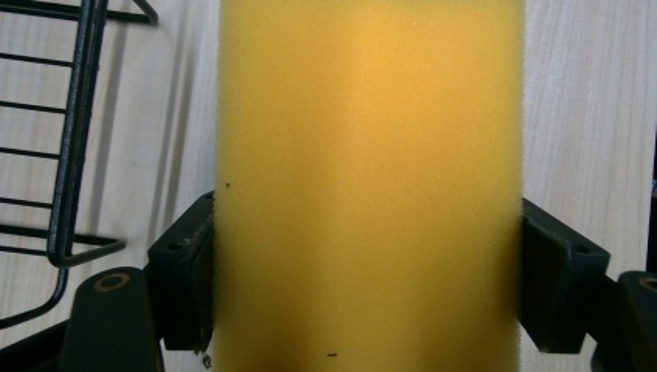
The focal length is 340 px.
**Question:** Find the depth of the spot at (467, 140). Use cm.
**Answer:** It's about 7.0 cm away.

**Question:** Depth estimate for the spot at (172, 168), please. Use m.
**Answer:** The camera is 0.156 m from the spot at (172, 168).

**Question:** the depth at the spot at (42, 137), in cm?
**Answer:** 15.7 cm or so.

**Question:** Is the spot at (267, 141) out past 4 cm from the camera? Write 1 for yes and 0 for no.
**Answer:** 1

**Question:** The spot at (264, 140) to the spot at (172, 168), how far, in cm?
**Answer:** 10.6 cm

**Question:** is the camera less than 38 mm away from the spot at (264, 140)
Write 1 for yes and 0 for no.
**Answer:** 0

